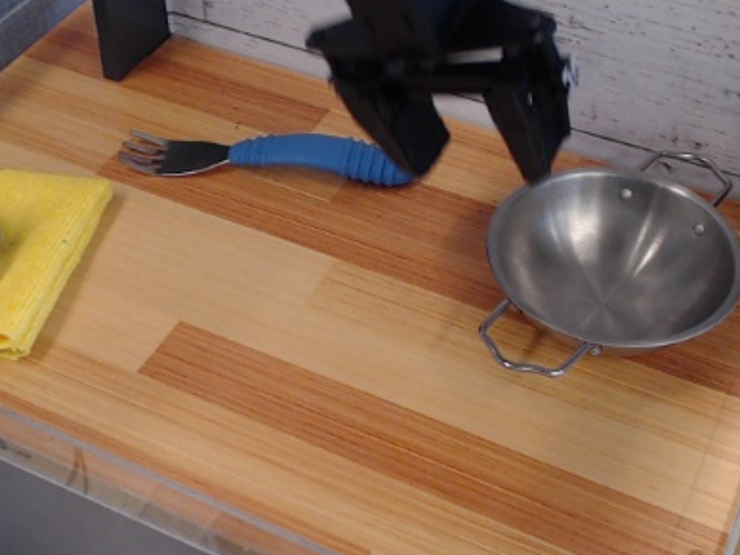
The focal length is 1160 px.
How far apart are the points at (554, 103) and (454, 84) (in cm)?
3.7
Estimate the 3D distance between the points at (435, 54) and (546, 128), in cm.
5.4
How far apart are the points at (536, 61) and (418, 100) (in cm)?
7.0
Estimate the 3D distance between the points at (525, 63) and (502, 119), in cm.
2.2
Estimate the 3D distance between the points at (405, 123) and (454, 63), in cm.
4.0
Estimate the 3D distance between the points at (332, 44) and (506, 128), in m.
0.071
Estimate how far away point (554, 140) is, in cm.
42.2
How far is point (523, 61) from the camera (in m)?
0.382
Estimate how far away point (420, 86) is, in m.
0.419
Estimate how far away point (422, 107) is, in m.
0.450
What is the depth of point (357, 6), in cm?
38.6
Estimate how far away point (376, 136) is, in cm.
44.2
